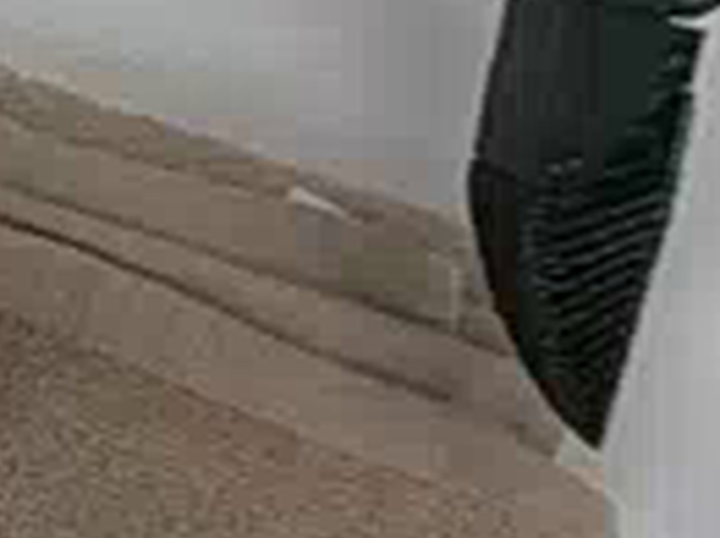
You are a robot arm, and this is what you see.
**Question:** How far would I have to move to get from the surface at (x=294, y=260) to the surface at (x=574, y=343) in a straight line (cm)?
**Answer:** Roughly 6.6 cm in a straight line.

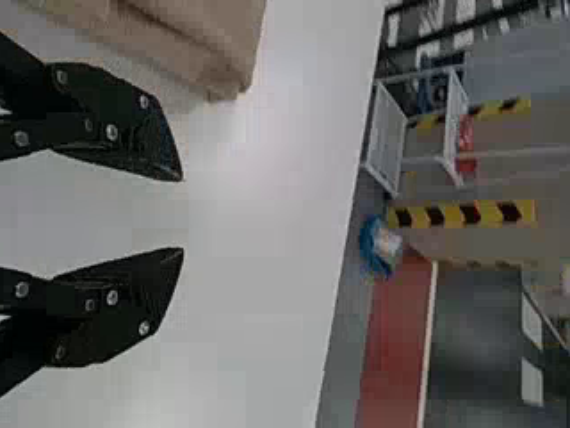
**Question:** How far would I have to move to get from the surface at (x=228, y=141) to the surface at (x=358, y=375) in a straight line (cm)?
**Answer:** Roughly 197.6 cm in a straight line.

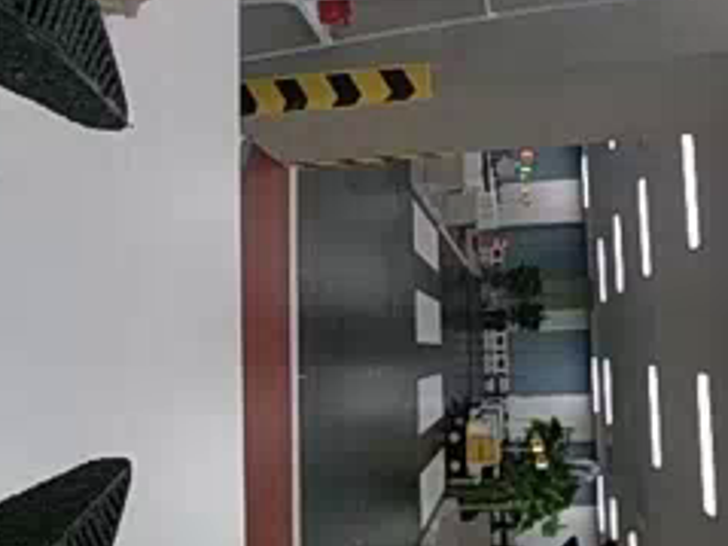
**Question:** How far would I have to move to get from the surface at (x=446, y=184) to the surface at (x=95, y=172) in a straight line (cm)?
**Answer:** Roughly 674.5 cm in a straight line.

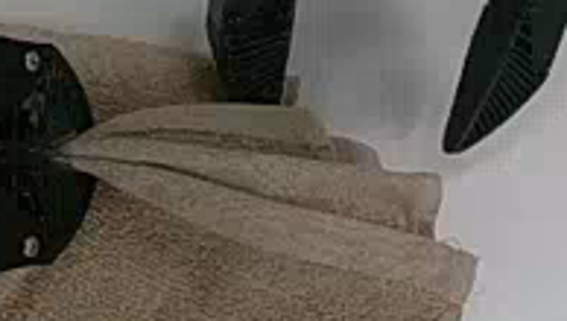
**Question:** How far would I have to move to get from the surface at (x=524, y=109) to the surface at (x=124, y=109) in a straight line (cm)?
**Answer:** Roughly 21.1 cm in a straight line.

